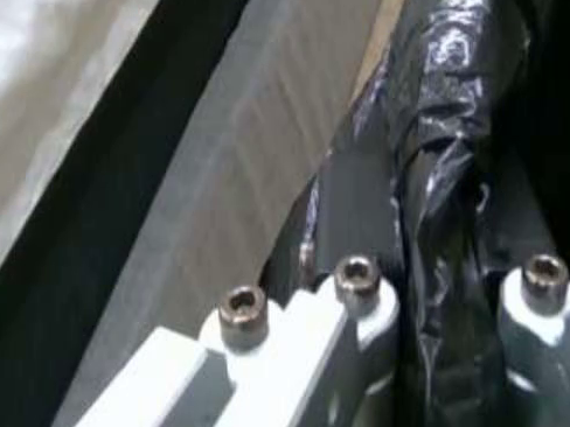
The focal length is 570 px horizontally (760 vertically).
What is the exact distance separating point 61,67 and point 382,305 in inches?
12.62

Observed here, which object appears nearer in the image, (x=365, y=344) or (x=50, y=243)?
(x=365, y=344)

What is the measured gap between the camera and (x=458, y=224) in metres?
0.097

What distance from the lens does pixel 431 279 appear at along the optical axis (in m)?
0.093

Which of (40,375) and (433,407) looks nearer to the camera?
(433,407)

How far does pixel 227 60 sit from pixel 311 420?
50.2 centimetres

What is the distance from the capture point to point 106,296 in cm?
44.1

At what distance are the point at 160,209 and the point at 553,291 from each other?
42.0cm

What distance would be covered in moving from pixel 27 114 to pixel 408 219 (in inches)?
11.90

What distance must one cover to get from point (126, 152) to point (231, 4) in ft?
0.591

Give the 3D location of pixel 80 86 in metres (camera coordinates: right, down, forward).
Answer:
(-0.132, -0.063, 0.385)

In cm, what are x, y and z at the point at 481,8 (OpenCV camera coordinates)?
(4.0, -3.1, 10.9)

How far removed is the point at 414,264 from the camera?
3.80 inches

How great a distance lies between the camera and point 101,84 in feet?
1.322

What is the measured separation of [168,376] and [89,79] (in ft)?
1.112

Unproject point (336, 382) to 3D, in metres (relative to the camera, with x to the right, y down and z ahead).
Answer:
(0.008, 0.018, 0.085)

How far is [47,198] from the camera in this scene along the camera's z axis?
0.392 meters

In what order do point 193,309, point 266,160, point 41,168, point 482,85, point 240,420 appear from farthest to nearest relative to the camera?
point 266,160 → point 193,309 → point 41,168 → point 482,85 → point 240,420

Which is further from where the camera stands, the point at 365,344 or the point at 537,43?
the point at 537,43

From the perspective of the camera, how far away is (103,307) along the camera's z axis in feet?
1.445

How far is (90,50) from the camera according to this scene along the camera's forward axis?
38.6cm

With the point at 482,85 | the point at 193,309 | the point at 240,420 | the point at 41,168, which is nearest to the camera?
the point at 240,420

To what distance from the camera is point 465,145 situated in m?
0.099
